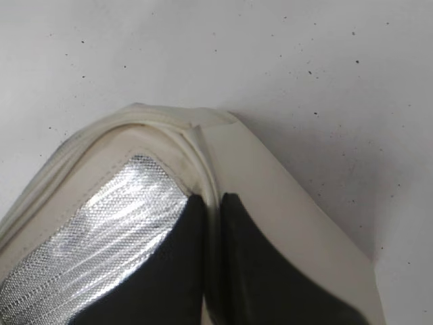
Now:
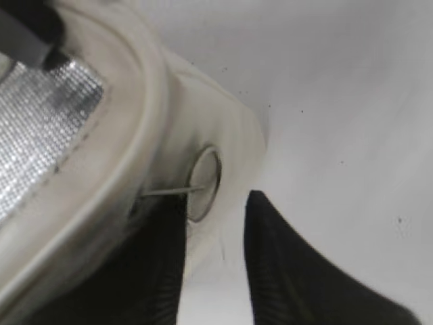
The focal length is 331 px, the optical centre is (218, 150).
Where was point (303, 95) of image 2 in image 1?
[409, 269]
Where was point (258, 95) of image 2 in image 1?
[372, 254]
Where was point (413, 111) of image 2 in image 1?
out of view
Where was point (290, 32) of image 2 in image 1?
[417, 217]
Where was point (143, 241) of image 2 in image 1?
on the gripper
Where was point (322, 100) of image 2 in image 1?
[422, 278]
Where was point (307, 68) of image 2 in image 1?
[421, 250]
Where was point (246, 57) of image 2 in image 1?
[372, 221]
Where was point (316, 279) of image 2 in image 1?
on the gripper
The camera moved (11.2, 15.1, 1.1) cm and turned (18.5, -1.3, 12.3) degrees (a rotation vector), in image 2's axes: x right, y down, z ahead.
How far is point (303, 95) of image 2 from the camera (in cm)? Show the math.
Same point in image 1: (409, 269)
Lens distortion: small
Without the rotation = (409, 269) rotated by (-18.5, 1.3, -12.3) degrees = (491, 356)
Parallax in y = 356 - 95 = 261 px
Pixels from centre = 356 - 150 = 206 px
Depth = (focal length * move down - pixels from centre * move ahead) / parallax = (331 * 15.1 - 206 * 1.1) / 261 = (4998.1 - 226.6) / 261 = 4771.5 / 261 = 18.3 cm
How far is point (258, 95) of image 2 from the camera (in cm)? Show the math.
Same point in image 1: (372, 254)
Lens distortion: small
Without the rotation = (372, 254) rotated by (-18.5, 1.3, -12.3) degrees = (441, 345)
Parallax in y = 345 - 95 = 250 px
Pixels from centre = 345 - 150 = 195 px
Depth = (focal length * move down - pixels from centre * move ahead) / parallax = (331 * 15.1 - 195 * 1.1) / 250 = (4998.1 - 214.5) / 250 = 4783.6 / 250 = 19.1 cm
